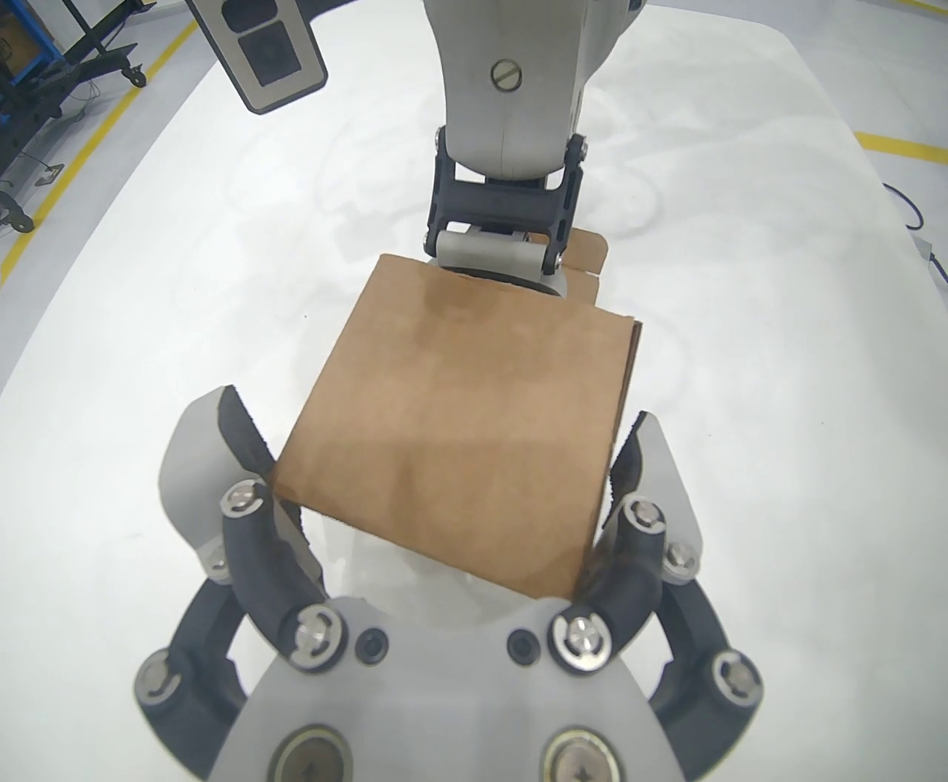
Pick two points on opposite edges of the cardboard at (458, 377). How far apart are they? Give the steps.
Real span ~ 8.4 cm
Edges: (342, 333), (614, 437)
Span in the image = sqrt((614 - 342)**2 + (437 - 333)**2) = 291 px
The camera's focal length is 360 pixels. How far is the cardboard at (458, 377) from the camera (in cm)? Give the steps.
Depth = focal length * real span / span in the image = 360 * 8.4 / 291 = 10.4 cm
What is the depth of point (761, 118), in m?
0.265
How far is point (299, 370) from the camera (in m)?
0.192
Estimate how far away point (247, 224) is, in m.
0.237
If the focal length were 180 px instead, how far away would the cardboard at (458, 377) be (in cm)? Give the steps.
Depth = focal length * real span / span in the image = 180 * 8.4 / 291 = 5.2 cm
